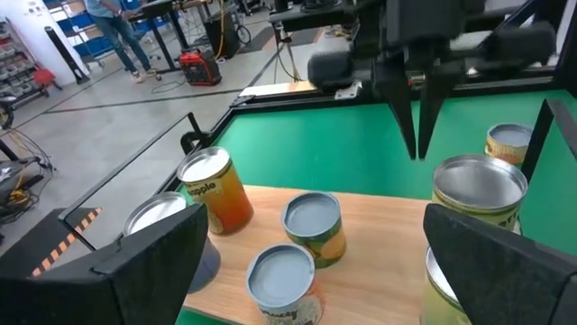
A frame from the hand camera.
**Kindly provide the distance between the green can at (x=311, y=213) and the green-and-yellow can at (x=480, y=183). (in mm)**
159 mm

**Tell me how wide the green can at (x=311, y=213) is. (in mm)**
54 mm

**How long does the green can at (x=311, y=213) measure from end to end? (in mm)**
82 mm

